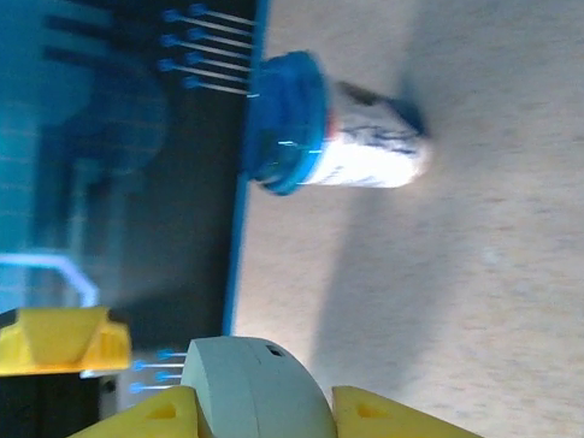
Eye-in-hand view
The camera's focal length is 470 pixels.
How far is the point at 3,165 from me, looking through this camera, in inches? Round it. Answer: About 25 in.
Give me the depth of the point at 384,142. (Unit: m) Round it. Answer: About 0.31 m.
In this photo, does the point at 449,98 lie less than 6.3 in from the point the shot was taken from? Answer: Nope.
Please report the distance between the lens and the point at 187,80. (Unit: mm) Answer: About 727 mm.
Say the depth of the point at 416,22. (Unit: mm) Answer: About 364 mm.
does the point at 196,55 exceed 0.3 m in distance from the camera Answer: Yep.
